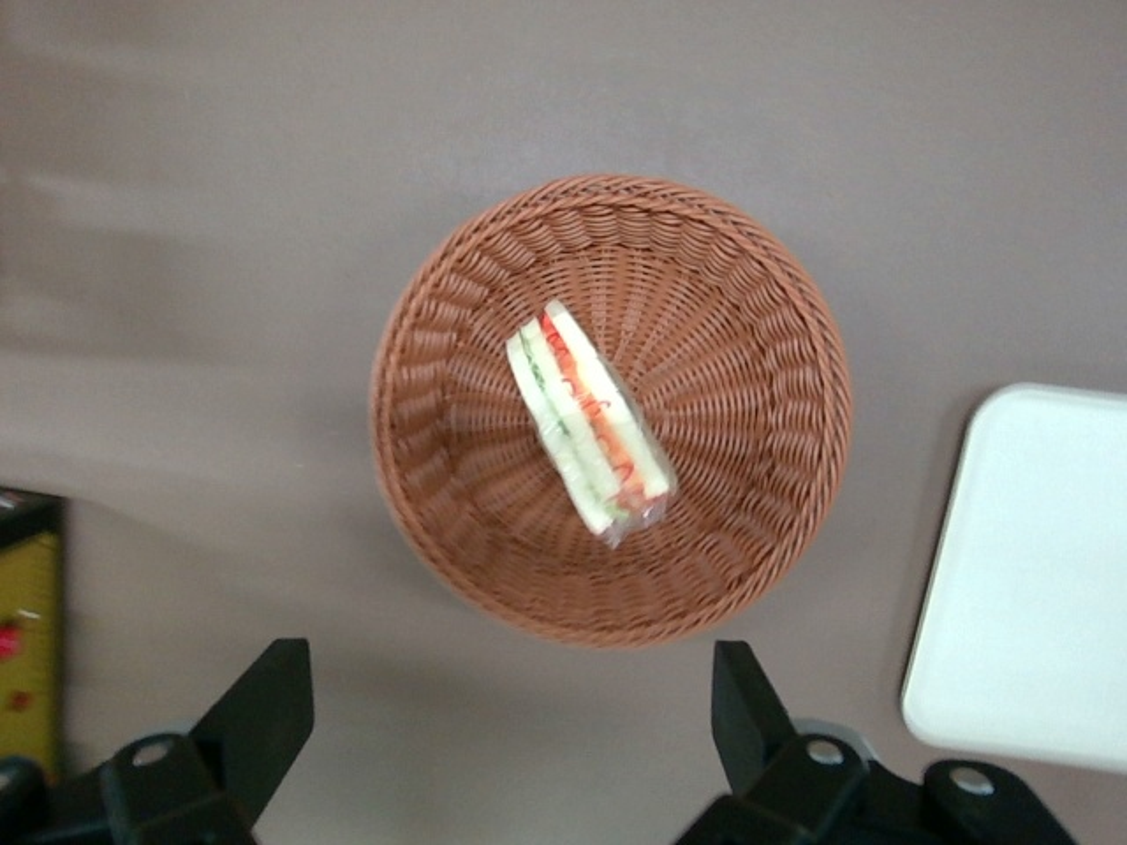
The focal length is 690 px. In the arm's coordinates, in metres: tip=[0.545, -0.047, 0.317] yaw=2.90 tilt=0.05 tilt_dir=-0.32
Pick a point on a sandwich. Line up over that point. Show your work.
Sandwich: at (587, 423)
Where the gripper would land: (561, 467)
Gap right in the image ≈ 0.014 m
Gap up in the image ≈ 0.022 m
Image right, in the arm's axes = (cos(yaw), sin(yaw)) = (cos(2.90), sin(2.90)) = (-0.971, 0.239)
Image up, in the arm's axes = (-sin(yaw), cos(yaw)) = (-0.239, -0.971)
Move = gap right × image right + gap up × image up = 0.014 × (-0.971, 0.239) + 0.022 × (-0.239, -0.971) = (-0.019, -0.018) m
Goal = tip + move = (0.545, -0.047) + (-0.019, -0.018) = (0.526, -0.065) m
Length of the move = √((-0.019)² + (-0.018)²) = 0.026 m
Lined up to begin with (within 0.02 m)? 0.026 ≥ 0.02, so no
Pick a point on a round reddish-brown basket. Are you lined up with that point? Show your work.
Round reddish-brown basket: at (758, 317)
Where the gripper would land: (561, 467)
Gap right in the image ≈ 0.122 m
Gap up in the image ≈ 0.077 m
Image right, in the arm's axes = (cos(yaw), sin(yaw)) = (cos(2.90), sin(2.90)) = (-0.971, 0.239)
Image up, in the arm's axes = (-sin(yaw), cos(yaw)) = (-0.239, -0.971)
Move = gap right × image right + gap up × image up = 0.122 × (-0.971, 0.239) + 0.077 × (-0.239, -0.971) = (-0.137, -0.046) m
Goal = tip + move = (0.545, -0.047) + (-0.137, -0.046) = (0.408, -0.093) m
Length of the move = √((-0.137)² + (-0.046)²) = 0.145 m
Lined up (within 0.02 m)? 0.145 ≥ 0.02, so no
